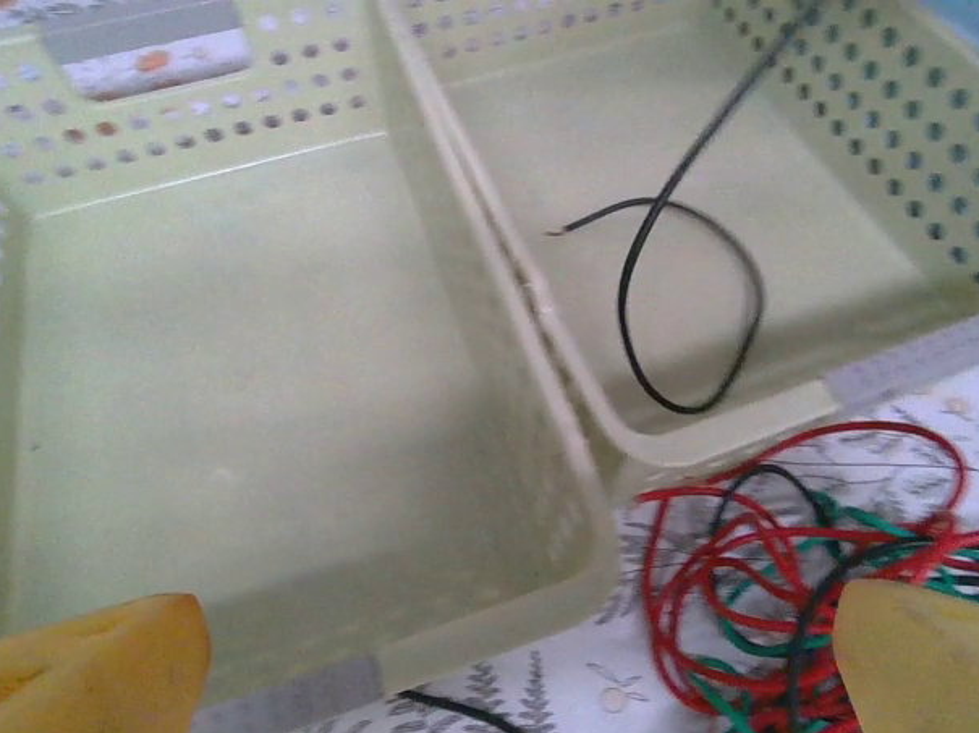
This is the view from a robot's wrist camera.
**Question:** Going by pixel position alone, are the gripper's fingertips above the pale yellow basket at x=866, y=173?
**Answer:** No.

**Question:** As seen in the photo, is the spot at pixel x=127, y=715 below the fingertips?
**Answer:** Yes.

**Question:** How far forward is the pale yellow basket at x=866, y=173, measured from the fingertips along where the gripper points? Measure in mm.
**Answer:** Roughly 254 mm.

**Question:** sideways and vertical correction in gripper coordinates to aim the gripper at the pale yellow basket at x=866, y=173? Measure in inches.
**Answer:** 6.9 in to the right and 1.3 in up.

